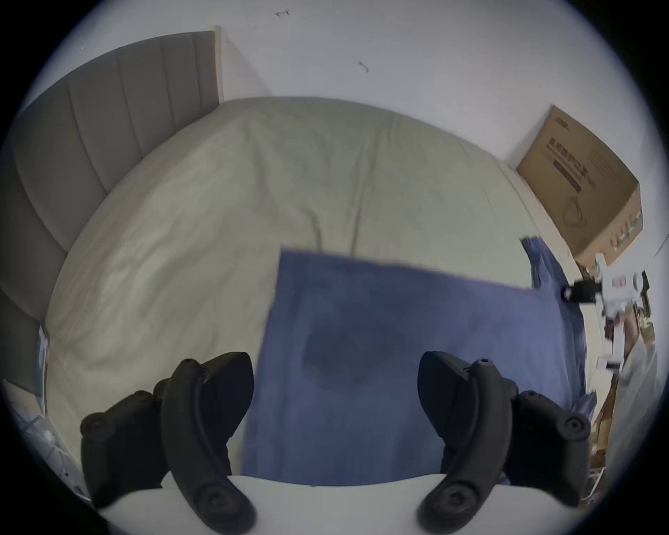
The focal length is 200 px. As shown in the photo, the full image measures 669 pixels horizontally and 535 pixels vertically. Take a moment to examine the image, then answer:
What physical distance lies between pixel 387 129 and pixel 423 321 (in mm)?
517

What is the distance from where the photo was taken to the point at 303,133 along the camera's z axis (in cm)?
36.0

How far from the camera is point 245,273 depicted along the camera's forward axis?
0.591 feet

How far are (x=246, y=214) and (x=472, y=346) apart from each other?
300 mm

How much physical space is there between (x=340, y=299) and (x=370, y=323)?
36mm

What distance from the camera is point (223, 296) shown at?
16.5 centimetres

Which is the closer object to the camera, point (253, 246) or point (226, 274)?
point (226, 274)

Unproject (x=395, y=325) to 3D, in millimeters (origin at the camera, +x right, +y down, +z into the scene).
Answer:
(57, 53, 173)

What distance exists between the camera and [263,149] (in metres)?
0.306

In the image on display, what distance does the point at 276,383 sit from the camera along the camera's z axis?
13.4 cm

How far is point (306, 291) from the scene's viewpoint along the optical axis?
0.585 ft

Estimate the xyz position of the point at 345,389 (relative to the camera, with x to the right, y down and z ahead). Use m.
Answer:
(0.008, 0.096, 0.139)

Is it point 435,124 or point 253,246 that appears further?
point 435,124

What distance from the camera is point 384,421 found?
127 millimetres

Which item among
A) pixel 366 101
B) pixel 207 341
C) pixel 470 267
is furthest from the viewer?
pixel 366 101

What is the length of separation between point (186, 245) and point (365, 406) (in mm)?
244

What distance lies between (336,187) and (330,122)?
0.982 feet

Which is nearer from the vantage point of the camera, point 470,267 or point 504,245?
point 470,267

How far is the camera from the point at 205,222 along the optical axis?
0.206 meters

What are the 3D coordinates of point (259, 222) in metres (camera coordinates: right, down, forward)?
(-0.087, -0.053, 0.215)

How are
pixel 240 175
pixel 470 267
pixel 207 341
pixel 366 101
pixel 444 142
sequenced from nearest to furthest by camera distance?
pixel 207 341 → pixel 470 267 → pixel 240 175 → pixel 444 142 → pixel 366 101

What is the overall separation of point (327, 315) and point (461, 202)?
32.6 centimetres

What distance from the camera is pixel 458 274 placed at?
21.8 cm
